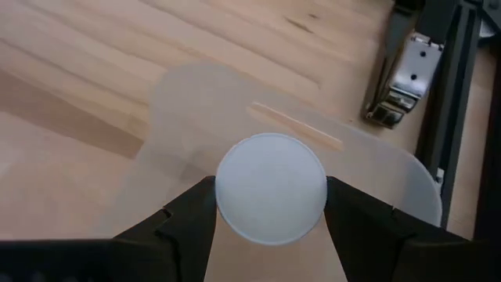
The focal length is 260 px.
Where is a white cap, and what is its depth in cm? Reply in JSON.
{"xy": [270, 176], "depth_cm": 9.7}
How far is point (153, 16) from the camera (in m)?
0.232
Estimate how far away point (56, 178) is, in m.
0.178
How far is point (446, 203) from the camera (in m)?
0.179
